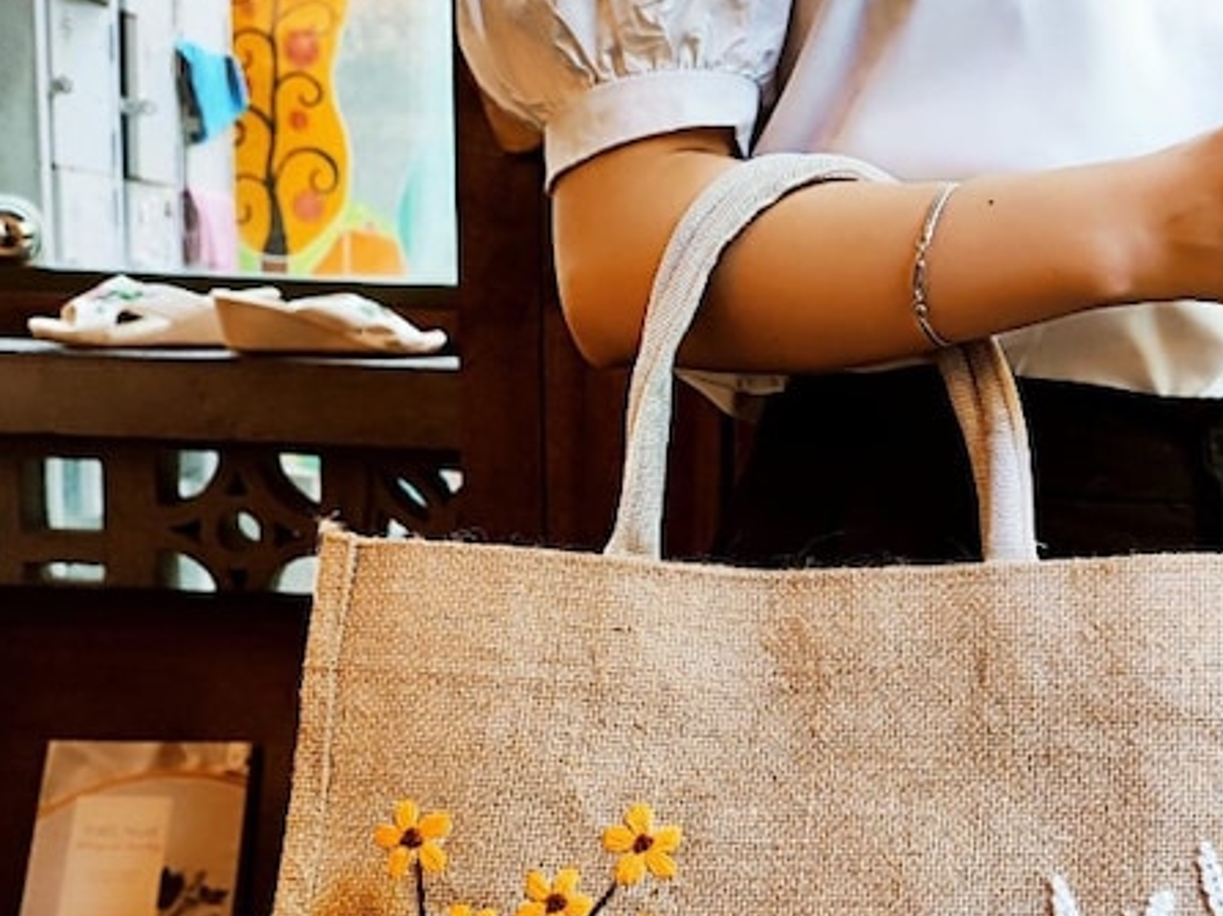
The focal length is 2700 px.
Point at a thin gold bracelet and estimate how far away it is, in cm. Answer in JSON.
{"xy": [922, 267], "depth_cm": 100.0}
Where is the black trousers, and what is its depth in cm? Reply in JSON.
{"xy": [925, 486], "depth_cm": 110.1}
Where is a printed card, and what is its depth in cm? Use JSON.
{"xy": [130, 887], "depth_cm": 175.2}
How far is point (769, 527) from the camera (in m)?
1.128
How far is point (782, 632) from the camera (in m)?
1.010
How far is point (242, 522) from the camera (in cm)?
177.9
